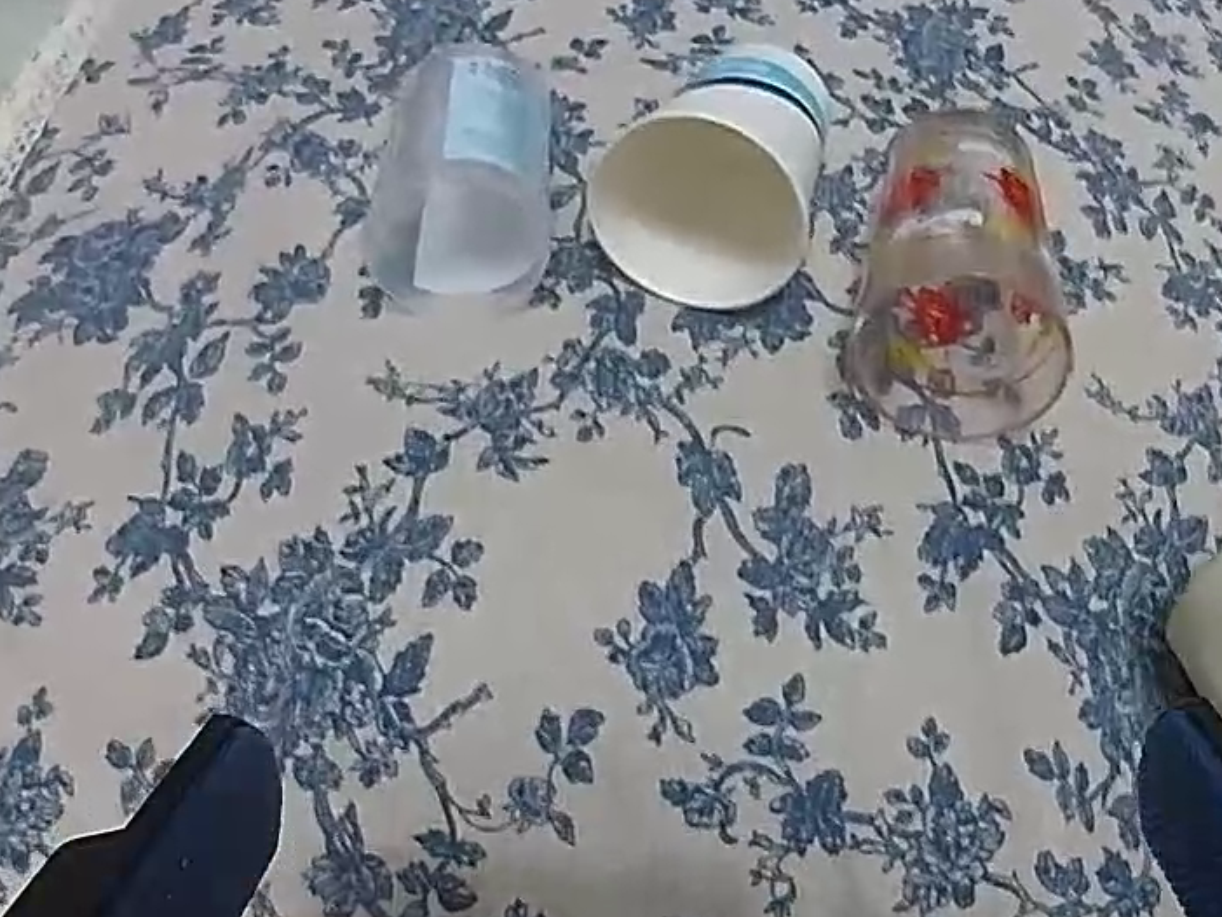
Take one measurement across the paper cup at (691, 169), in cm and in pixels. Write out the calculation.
Physical size: about 6.8 cm
Edges: (599, 152), (815, 194)
Apparent size = sqrt((815 - 599)^2 + (194 - 152)^2) = 220 px
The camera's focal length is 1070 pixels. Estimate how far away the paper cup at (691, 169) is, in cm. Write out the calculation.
Distance from the camera = focal length * physical size / apparent size = 1070 * 6.8 / 220 = 33.1 cm
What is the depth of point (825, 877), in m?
0.238
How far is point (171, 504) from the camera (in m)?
0.281
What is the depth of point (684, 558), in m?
0.290
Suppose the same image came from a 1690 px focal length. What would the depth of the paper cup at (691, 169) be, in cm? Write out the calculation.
Distance from the camera = focal length * physical size / apparent size = 1690 * 6.8 / 220 = 52.2 cm
